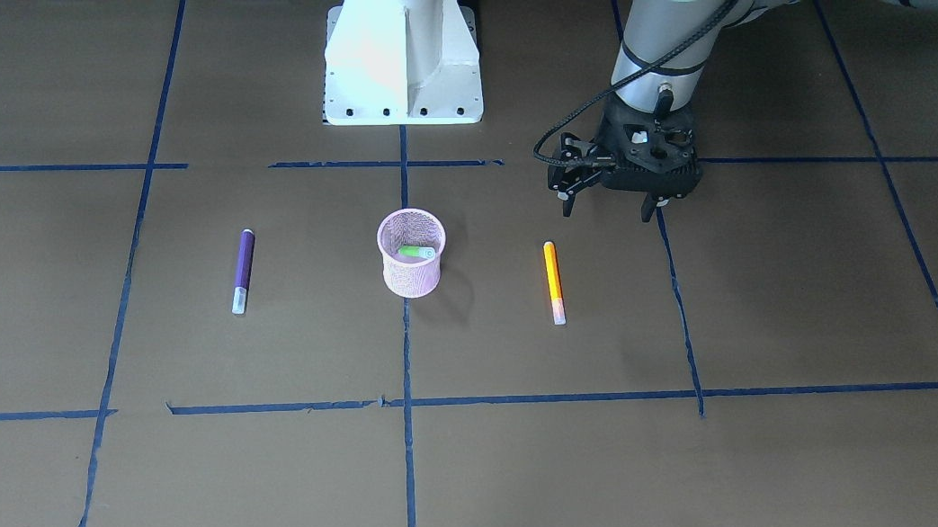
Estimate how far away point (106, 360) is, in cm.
84.3
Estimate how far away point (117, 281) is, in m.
0.888
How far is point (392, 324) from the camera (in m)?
0.881
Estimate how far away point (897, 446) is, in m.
0.841
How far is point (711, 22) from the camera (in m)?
0.487
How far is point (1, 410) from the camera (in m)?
0.810
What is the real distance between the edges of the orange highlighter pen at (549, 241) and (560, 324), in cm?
13.2
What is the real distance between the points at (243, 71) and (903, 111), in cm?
115.2
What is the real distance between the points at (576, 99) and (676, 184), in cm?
58.6
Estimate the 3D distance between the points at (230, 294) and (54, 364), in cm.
24.6
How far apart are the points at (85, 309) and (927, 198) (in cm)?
131.5
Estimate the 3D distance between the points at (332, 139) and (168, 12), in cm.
42.0
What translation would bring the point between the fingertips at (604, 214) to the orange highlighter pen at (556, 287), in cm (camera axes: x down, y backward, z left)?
7.3, -18.6, 2.5
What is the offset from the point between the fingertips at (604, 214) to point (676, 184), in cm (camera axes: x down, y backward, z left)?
0.7, 18.1, -1.8
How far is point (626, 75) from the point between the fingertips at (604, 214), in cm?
20.3
